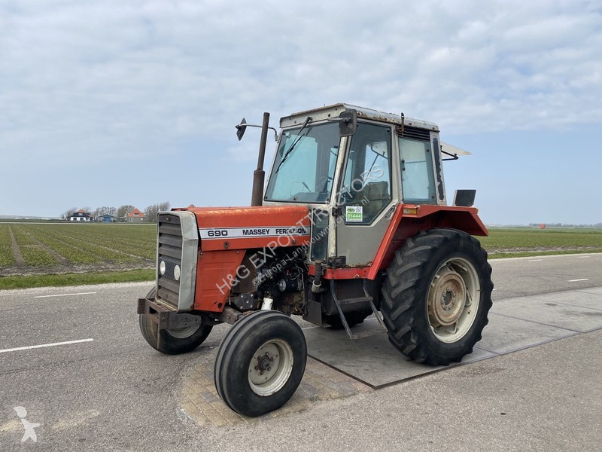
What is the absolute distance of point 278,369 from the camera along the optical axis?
3691 millimetres

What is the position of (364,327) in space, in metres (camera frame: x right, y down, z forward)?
(0.88, 1.40, 6.17)

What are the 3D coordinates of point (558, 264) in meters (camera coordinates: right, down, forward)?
(8.91, 1.31, 15.44)

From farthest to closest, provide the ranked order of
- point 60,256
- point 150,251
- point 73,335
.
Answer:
1. point 150,251
2. point 60,256
3. point 73,335

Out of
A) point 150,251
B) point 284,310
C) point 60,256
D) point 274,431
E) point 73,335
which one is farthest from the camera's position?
point 150,251

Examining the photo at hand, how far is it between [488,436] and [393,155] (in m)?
2.71

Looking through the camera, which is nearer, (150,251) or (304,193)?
(304,193)

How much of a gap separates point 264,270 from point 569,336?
4282 millimetres

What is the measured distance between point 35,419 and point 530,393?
4.06 m

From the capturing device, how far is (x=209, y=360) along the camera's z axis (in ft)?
15.4

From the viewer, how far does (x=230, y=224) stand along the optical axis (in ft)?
12.9

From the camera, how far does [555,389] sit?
4039 mm

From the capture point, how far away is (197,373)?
4328 millimetres

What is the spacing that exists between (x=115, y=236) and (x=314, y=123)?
36.6 metres

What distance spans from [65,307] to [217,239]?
185 inches

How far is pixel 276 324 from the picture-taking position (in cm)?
355

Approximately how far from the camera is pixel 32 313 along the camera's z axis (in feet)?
22.2

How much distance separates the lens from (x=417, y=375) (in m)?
4.32

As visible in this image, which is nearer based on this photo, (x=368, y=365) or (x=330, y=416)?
(x=330, y=416)

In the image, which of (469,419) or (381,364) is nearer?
(469,419)

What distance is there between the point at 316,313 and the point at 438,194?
203 centimetres

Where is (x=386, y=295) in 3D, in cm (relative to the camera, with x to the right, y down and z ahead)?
(84, 69, 440)

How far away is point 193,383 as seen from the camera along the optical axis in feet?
13.4
